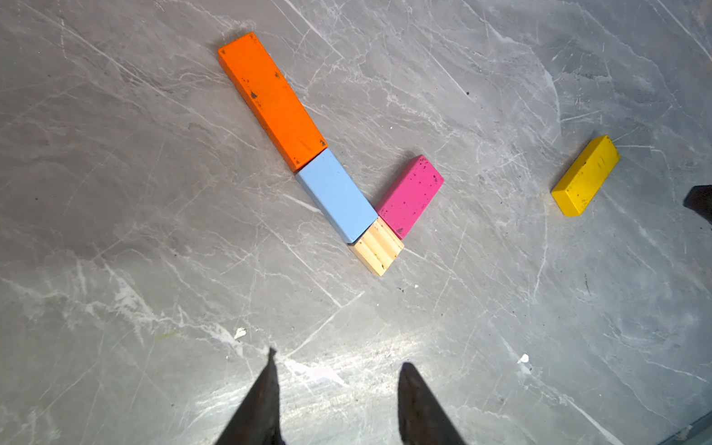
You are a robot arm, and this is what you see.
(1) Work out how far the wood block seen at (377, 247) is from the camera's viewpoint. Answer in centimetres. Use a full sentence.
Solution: The z-distance from the camera to the wood block seen at (377, 247) is 22.4 centimeters.
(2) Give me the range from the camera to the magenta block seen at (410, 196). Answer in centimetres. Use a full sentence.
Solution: The camera sees the magenta block seen at (410, 196) at a depth of 23.6 centimeters.
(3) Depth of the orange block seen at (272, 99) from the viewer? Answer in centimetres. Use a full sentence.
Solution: The distance from the camera to the orange block seen at (272, 99) is 20.1 centimeters.
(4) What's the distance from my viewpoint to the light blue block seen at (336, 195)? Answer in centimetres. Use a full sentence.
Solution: The camera's distance to the light blue block seen at (336, 195) comes out to 21.4 centimeters.
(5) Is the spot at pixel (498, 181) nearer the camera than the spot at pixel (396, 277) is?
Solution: No.
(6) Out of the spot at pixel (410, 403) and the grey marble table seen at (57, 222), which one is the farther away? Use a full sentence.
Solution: Of the two, the spot at pixel (410, 403) and the grey marble table seen at (57, 222), the farther is the grey marble table seen at (57, 222).
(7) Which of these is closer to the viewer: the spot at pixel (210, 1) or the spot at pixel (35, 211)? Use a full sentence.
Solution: In this photo, of the spot at pixel (210, 1) and the spot at pixel (35, 211), the one closer to the camera is the spot at pixel (35, 211).
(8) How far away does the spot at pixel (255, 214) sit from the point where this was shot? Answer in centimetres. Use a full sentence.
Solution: The distance from the camera to the spot at pixel (255, 214) is 20.8 centimeters.
